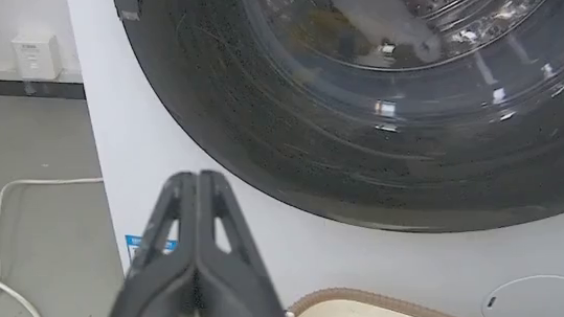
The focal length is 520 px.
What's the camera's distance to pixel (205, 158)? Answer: I'd estimate 52.4 centimetres.
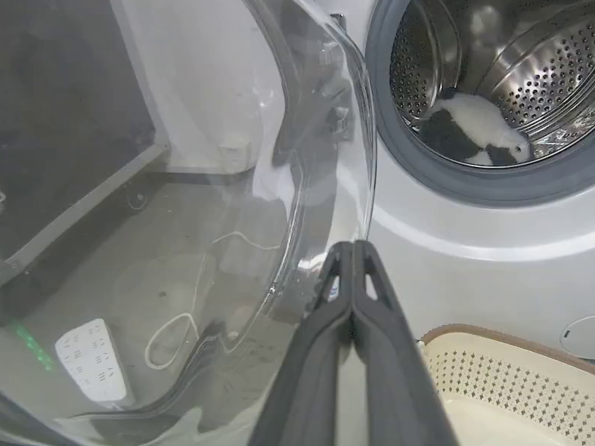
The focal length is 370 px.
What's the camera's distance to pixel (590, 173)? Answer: I'd estimate 38.9 centimetres.
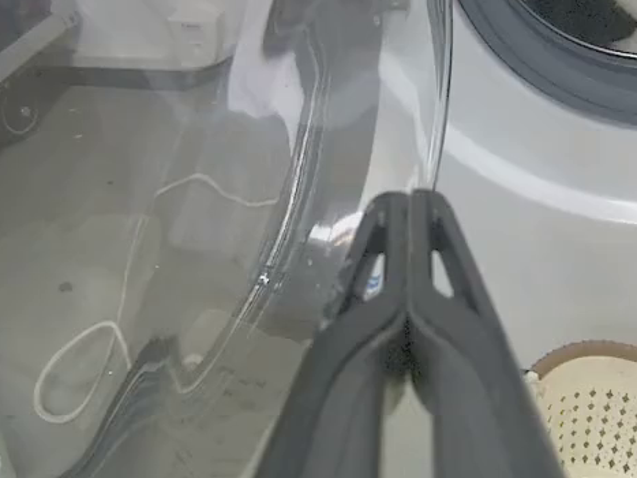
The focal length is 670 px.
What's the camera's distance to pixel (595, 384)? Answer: I'd estimate 53.5 centimetres.
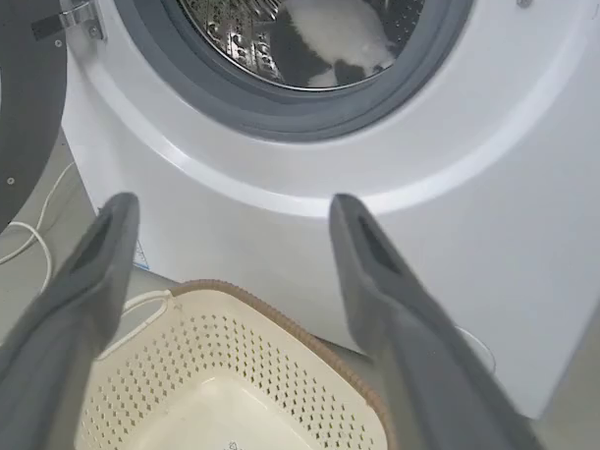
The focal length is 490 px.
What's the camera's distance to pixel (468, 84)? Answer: I'd estimate 37.3 centimetres.
